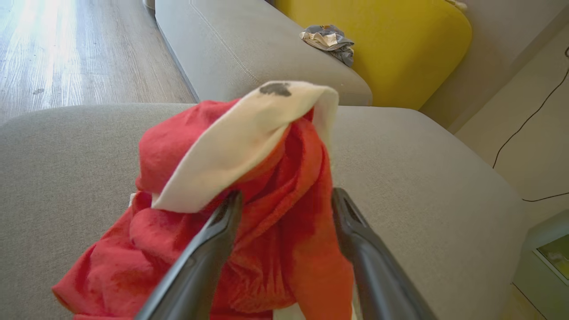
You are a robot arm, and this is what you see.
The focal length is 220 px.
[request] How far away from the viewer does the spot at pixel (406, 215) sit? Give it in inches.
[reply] 12.4 in
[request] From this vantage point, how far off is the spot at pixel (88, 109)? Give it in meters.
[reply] 0.288 m
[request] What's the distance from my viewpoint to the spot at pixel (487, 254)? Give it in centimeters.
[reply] 31.6 cm
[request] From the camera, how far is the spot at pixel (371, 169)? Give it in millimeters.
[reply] 370 mm
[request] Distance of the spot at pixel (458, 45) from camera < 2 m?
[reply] yes
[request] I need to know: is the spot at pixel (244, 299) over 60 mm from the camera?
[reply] yes
